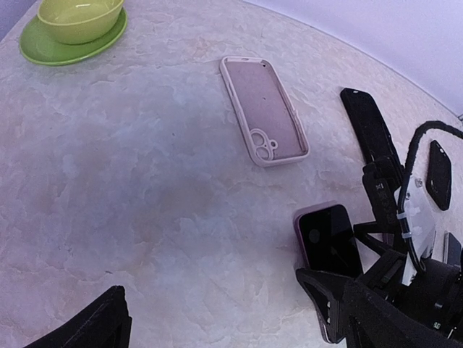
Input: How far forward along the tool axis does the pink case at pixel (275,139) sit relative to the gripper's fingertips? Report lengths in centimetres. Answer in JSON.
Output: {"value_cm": 21.3}
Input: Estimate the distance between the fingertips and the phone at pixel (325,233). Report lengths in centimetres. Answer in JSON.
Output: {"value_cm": 18.8}
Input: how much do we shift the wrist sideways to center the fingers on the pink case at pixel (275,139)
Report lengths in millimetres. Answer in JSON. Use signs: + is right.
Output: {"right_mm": 49}
